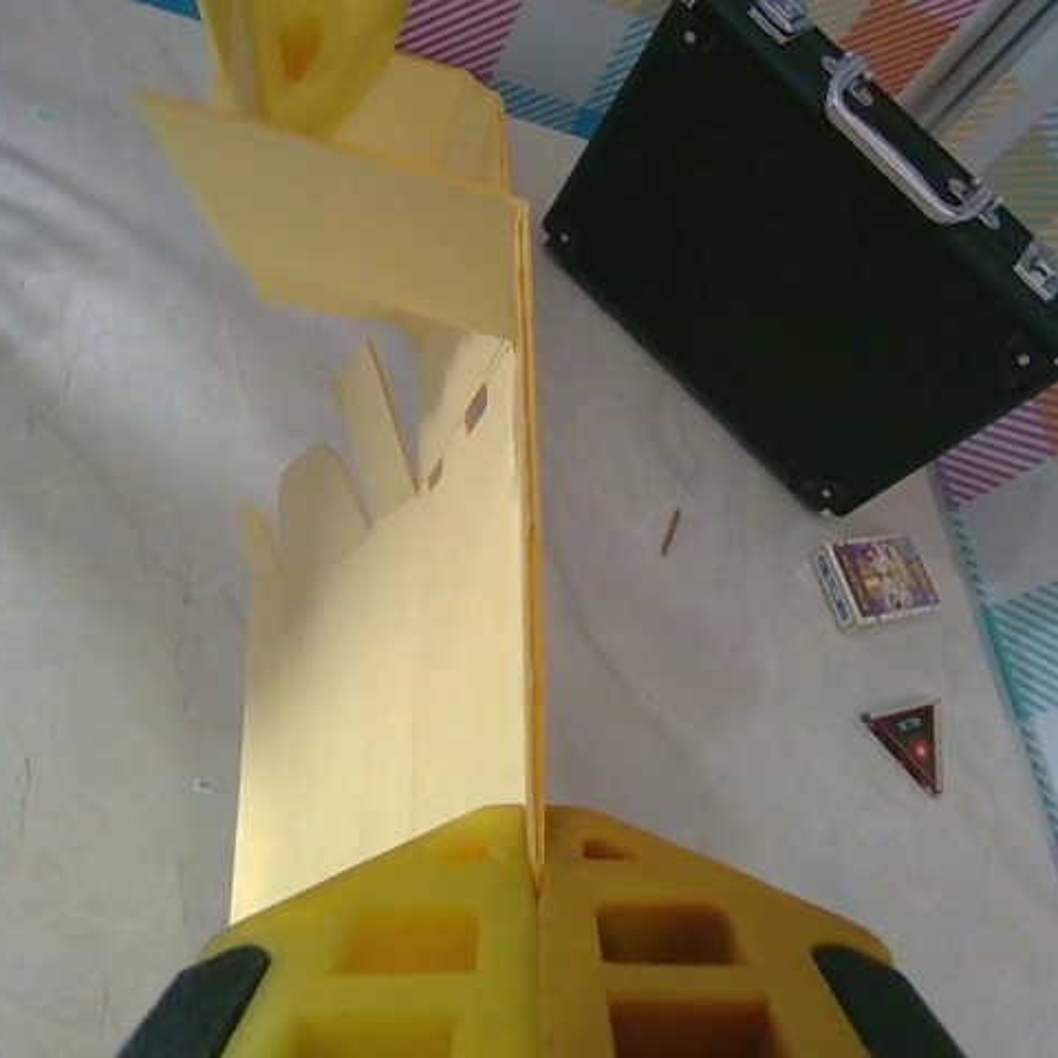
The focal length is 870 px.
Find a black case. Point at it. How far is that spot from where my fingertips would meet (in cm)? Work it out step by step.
Where the fingertips would meet: pixel (539, 858), depth ≈ 9.3 cm
Black case: pixel (743, 219), depth ≈ 51.1 cm
Ahead = object depth - fingertip depth = 51.1 - 9.3 = 41.8 cm
Right of the fingertips ≈ 12.8 cm
Down from the fingertips ≈ -22.0 cm
Total distance = √(ahead² + right² + down²) = √(41.8² + 12.8² + (-22.0)²) = 48.9 cm
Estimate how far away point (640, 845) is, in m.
0.080
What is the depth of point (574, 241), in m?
0.599
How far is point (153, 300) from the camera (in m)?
0.483
